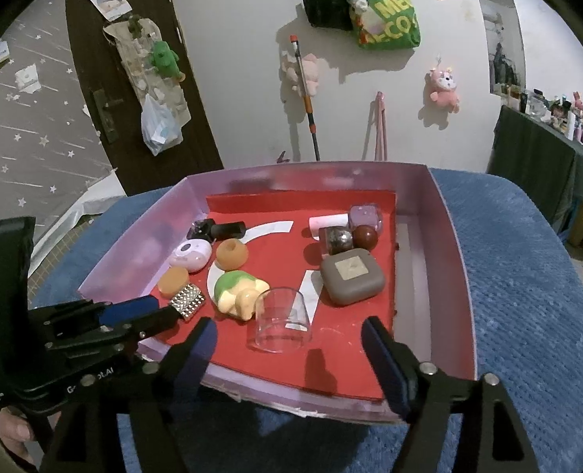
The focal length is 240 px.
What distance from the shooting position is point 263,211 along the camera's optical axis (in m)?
0.311

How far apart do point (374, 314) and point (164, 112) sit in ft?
3.819

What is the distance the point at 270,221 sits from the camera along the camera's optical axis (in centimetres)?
29.7

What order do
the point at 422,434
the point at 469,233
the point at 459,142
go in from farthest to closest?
the point at 459,142
the point at 469,233
the point at 422,434

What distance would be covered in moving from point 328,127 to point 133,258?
1303 mm

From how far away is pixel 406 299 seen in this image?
0.584 feet

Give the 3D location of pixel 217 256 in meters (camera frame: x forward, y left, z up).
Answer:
(0.246, 0.078, -0.020)

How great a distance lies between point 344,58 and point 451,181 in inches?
43.19

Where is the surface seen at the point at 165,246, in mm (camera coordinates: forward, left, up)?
(286, 166, -10)

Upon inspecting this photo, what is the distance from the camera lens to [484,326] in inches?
5.46

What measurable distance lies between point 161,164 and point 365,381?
123.7 centimetres

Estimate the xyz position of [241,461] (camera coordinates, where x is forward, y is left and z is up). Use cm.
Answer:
(10.3, 3.2, -14.6)

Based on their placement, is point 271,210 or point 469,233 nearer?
point 469,233

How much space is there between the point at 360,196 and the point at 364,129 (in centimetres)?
118.8

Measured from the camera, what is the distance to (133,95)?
2.615ft

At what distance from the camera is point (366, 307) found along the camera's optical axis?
0.592 ft

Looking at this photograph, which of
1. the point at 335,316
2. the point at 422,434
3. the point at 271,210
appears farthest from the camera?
the point at 271,210

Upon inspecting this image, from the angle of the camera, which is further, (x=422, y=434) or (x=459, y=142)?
(x=459, y=142)

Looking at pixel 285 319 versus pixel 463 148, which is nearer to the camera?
pixel 285 319

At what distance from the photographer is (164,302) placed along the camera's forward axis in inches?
8.99

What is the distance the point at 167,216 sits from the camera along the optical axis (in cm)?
29.0

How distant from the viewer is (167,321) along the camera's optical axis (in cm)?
15.9

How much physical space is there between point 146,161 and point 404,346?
1.199m
